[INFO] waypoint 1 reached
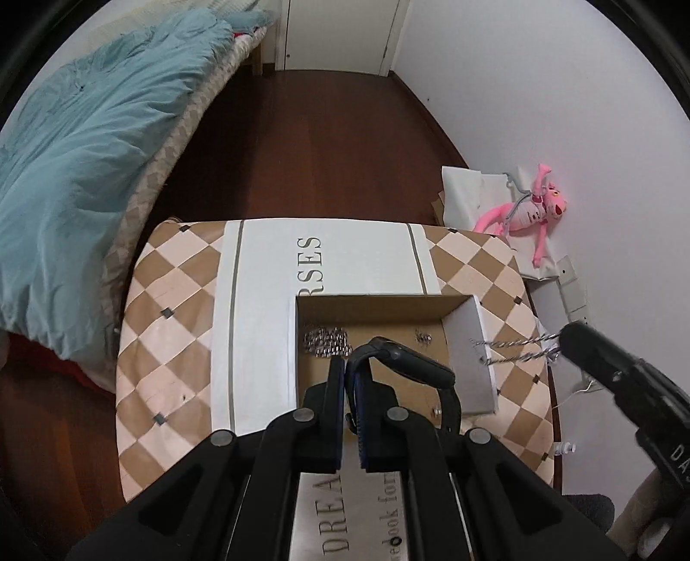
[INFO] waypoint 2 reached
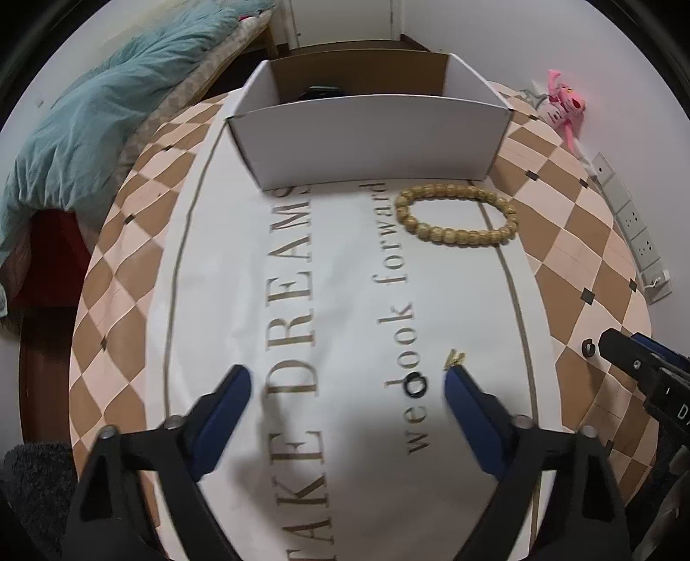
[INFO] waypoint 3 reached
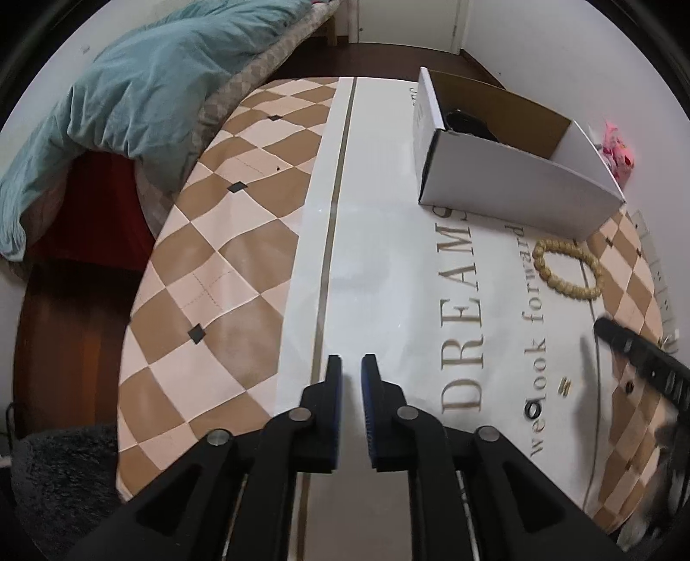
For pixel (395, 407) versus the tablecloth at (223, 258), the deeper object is the tablecloth at (223, 258).
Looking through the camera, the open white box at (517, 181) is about 5.7 inches away.
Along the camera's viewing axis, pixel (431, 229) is 7.2 inches out.
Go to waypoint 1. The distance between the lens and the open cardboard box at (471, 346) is 9.7 inches.
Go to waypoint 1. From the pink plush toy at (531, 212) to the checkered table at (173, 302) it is 36.5 inches.
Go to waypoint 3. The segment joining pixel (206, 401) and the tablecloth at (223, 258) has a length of 3.9 inches.
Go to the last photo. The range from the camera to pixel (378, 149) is 8.5 inches.
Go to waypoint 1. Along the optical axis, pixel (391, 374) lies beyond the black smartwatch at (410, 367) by 6.4 inches.
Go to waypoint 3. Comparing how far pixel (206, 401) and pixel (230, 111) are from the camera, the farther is pixel (230, 111).
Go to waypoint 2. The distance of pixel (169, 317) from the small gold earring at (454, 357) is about 7.2 inches.
